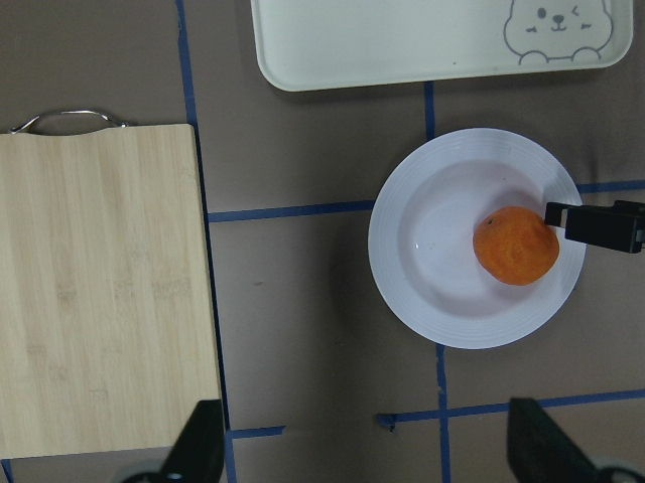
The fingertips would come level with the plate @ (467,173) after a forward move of 32.2 cm.
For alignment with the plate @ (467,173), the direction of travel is right.
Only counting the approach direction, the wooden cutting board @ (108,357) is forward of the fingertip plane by 30.7 cm.
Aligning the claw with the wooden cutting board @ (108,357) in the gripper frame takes 23.7 cm left and 9.5 cm down.
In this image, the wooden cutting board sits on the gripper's left.
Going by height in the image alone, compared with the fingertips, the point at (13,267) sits higher.
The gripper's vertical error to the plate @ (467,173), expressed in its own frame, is 9.2 cm up.
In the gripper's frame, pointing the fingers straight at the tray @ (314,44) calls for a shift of 2.5 cm left and 21.8 cm up.
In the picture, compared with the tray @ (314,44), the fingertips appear lower.
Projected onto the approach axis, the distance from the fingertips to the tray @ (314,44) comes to 32.7 cm.
